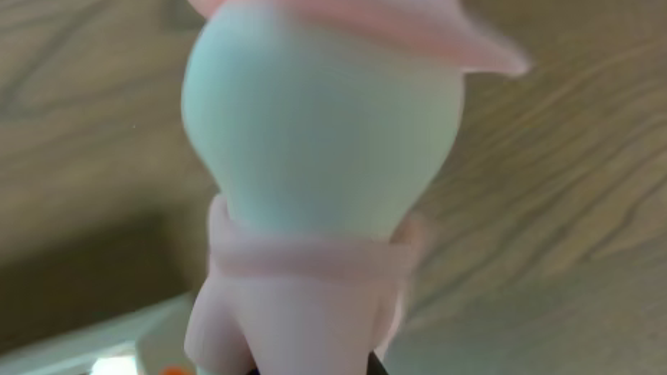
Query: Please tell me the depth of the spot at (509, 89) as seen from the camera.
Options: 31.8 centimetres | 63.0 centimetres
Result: 31.8 centimetres
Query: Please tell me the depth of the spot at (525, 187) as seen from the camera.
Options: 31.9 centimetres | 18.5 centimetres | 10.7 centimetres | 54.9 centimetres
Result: 31.9 centimetres
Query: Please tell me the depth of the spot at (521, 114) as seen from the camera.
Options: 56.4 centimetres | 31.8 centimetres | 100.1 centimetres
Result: 31.8 centimetres
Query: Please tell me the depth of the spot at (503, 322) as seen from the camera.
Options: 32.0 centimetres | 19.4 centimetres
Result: 32.0 centimetres
